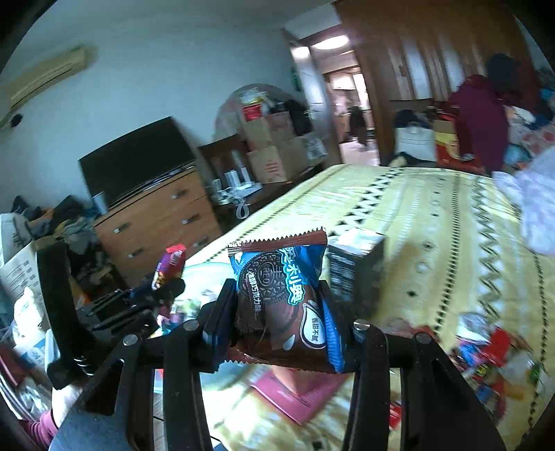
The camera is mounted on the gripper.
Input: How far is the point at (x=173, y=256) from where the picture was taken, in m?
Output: The point at (x=173, y=256) sits about 0.217 meters away.
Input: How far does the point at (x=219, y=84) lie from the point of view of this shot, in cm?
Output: It's 166.8 centimeters away.
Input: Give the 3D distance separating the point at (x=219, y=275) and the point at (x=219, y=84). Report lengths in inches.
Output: It comes to 78.0 inches.
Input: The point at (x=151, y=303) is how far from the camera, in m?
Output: Roughly 0.164 meters from the viewpoint.
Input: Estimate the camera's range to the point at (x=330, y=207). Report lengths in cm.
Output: Depth: 88.2 centimeters.
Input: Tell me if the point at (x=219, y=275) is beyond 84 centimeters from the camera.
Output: no
